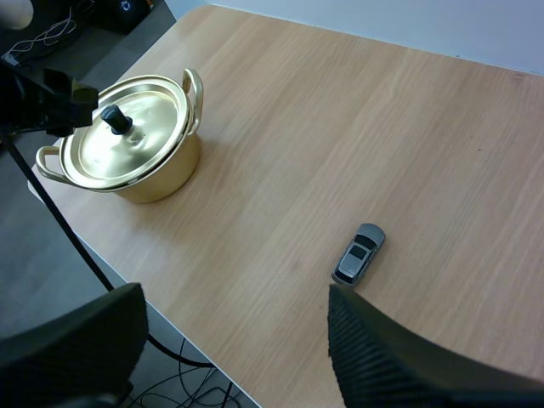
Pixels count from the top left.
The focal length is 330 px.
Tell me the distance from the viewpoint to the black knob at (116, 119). 0.367 meters
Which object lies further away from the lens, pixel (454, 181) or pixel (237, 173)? Pixel (237, 173)
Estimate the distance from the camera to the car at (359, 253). 0.302 meters
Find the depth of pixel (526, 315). 0.267 meters
